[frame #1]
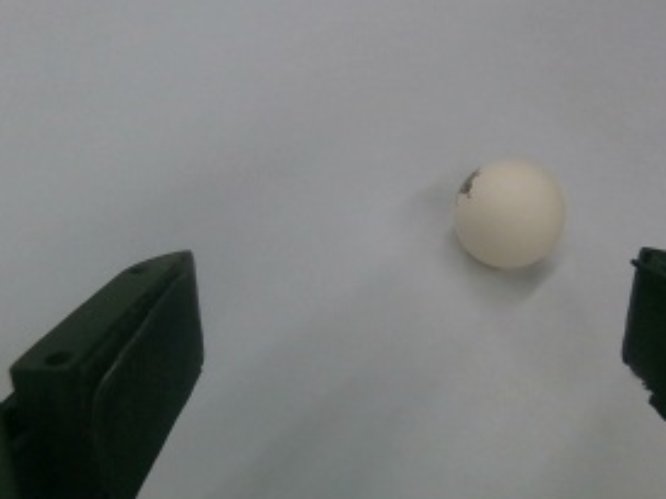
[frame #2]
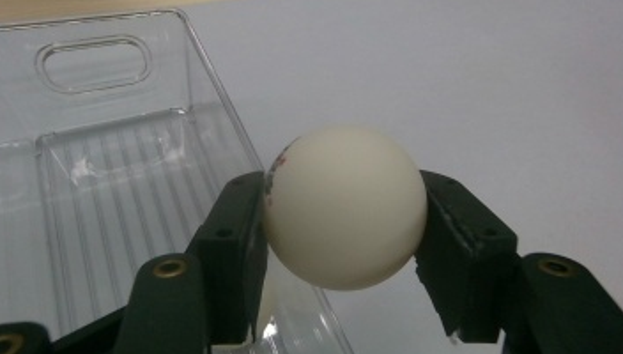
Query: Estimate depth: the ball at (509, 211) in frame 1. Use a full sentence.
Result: Relative to the camera, the ball at (509, 211) in frame 1 sits at a depth of 17.6 cm.
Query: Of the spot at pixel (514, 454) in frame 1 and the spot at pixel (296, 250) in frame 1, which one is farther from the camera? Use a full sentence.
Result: Between the spot at pixel (296, 250) in frame 1 and the spot at pixel (514, 454) in frame 1, the more distant from the lens is the spot at pixel (296, 250) in frame 1.
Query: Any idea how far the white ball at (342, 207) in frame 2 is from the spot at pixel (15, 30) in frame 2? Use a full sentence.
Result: The distance separating the white ball at (342, 207) in frame 2 and the spot at pixel (15, 30) in frame 2 is roughly 19.7 cm.
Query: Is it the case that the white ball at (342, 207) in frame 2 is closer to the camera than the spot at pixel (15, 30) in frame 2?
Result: yes
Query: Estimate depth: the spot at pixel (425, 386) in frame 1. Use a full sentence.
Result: Measured from the camera, the spot at pixel (425, 386) in frame 1 is 17.2 cm away.
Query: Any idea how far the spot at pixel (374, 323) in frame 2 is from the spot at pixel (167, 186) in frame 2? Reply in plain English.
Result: Straight-line distance, the spot at pixel (374, 323) in frame 2 to the spot at pixel (167, 186) in frame 2: 14.0 cm.
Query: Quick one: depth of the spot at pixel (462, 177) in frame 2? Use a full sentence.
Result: The spot at pixel (462, 177) in frame 2 sits 26.9 cm from the camera.
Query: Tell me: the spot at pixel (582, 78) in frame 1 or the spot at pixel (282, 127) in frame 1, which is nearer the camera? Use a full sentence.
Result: Of the spot at pixel (282, 127) in frame 1 and the spot at pixel (582, 78) in frame 1, the one nearer the lens is the spot at pixel (282, 127) in frame 1.
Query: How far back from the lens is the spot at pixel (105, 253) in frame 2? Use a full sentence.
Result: The spot at pixel (105, 253) in frame 2 sits 19.7 cm from the camera.
